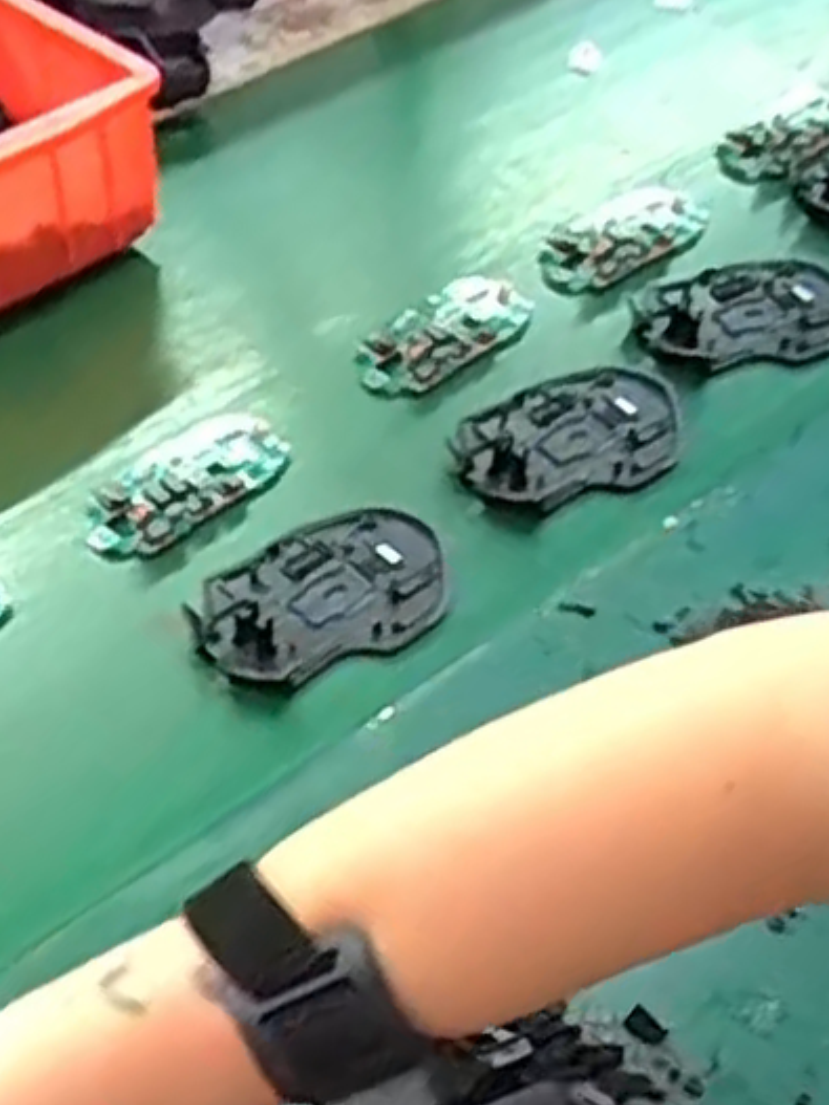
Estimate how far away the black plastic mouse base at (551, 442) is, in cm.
64.1
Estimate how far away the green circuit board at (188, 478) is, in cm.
61.4
